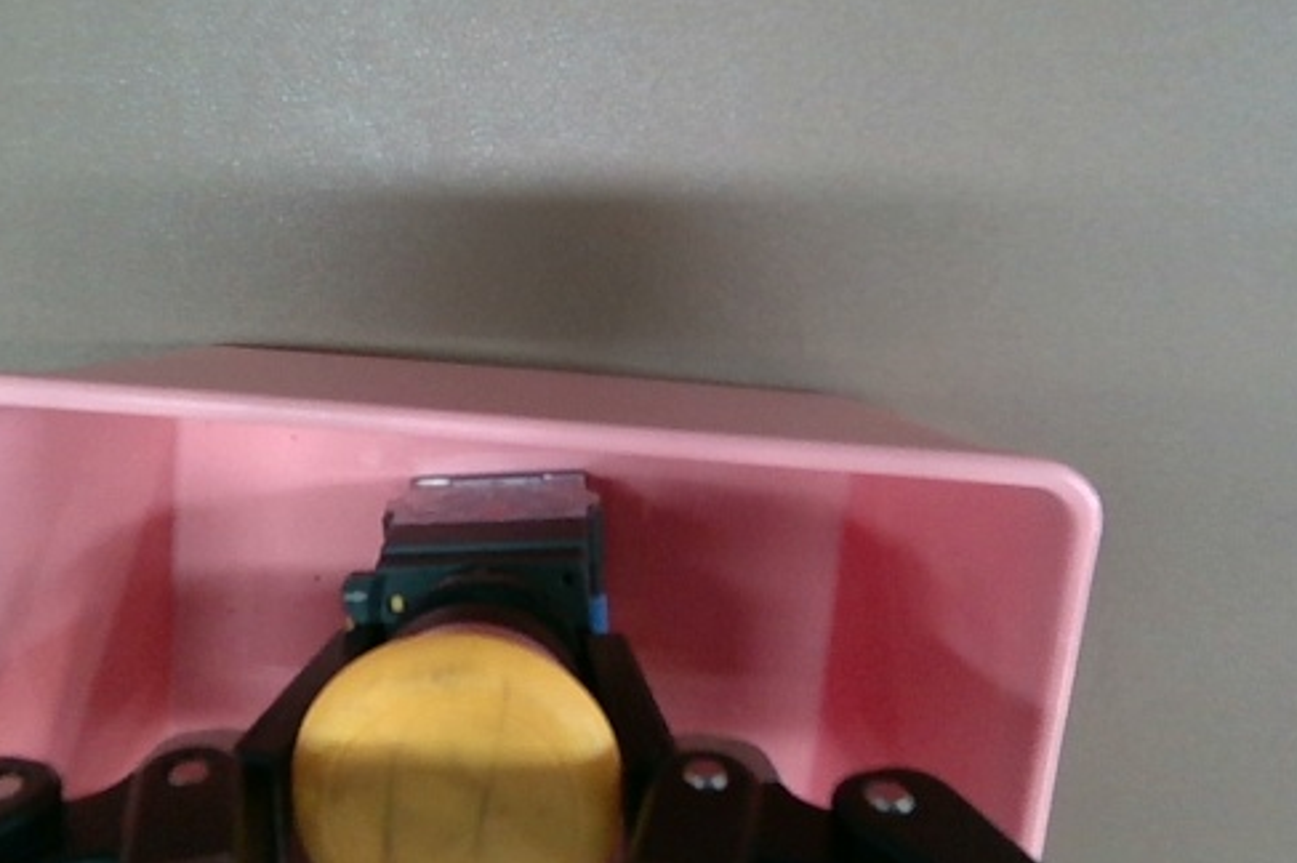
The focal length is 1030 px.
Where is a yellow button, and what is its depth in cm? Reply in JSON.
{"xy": [454, 765], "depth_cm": 11.5}
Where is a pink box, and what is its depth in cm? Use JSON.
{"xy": [850, 592], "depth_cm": 19.2}
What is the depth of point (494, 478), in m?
0.188
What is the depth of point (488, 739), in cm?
11.5
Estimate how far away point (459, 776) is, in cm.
11.5
